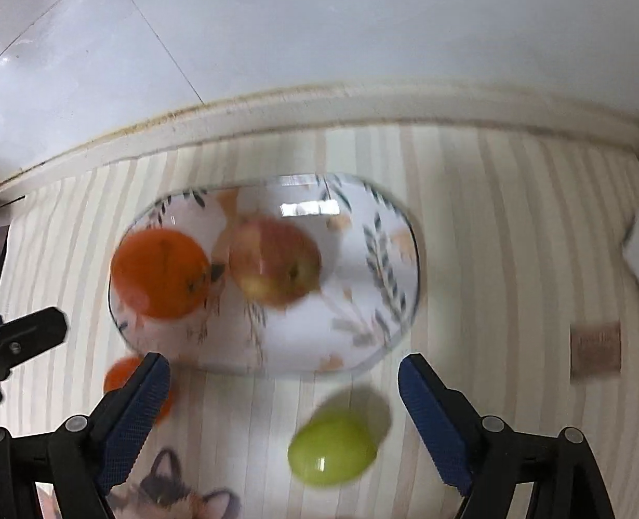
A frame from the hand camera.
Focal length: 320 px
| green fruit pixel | (332, 447) |
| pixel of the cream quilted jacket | Not found. |
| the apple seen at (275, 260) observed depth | 20.3 centimetres. |
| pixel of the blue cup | Not in the image. |
